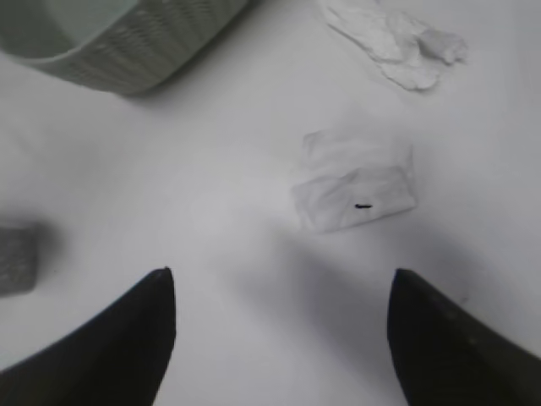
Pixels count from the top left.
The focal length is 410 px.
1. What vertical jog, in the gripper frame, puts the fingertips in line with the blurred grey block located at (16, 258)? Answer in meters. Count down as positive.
0.042
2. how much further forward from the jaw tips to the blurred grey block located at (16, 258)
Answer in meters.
0.100
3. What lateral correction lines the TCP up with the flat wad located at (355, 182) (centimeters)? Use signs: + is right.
4.4
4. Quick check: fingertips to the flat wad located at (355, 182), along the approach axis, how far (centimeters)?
12.1
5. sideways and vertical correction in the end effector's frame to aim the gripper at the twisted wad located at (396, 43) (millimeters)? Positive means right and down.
(68, -68)
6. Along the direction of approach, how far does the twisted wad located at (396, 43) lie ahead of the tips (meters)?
0.154
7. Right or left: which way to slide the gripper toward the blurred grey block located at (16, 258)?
left
